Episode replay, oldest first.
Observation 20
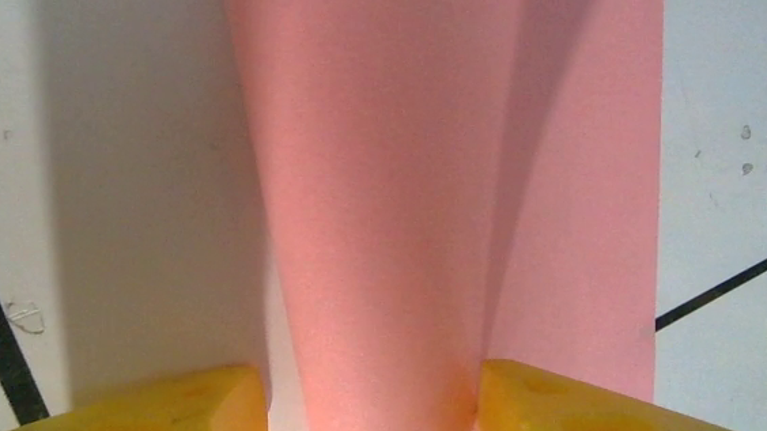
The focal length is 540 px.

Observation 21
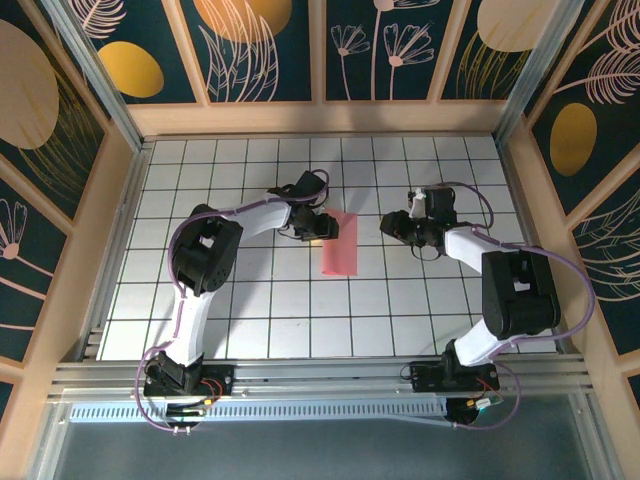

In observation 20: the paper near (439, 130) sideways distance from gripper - Right: 13 mm
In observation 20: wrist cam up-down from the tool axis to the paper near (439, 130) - Up: 39 mm
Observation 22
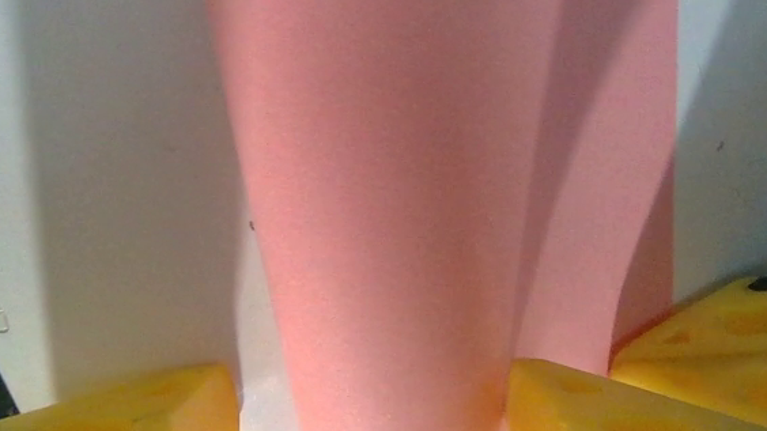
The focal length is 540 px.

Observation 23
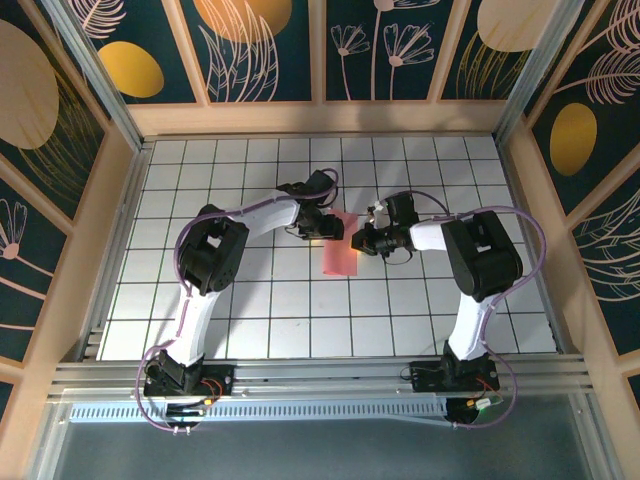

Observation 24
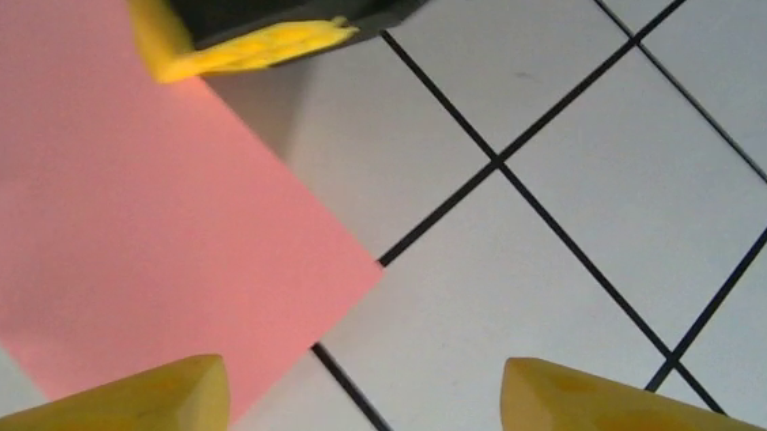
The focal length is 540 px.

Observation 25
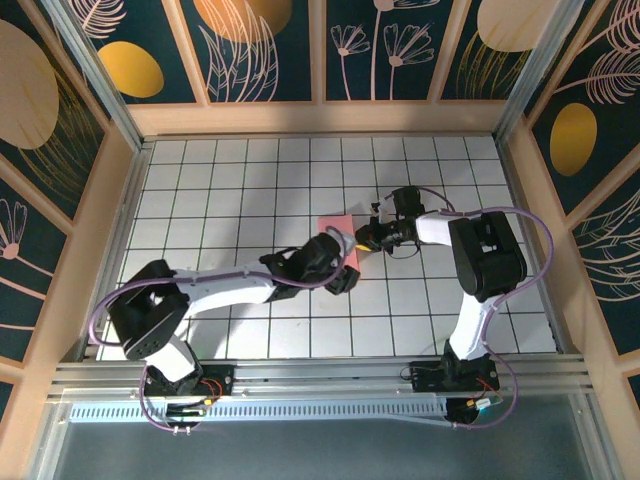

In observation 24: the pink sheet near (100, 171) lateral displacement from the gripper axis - Left: 83 mm
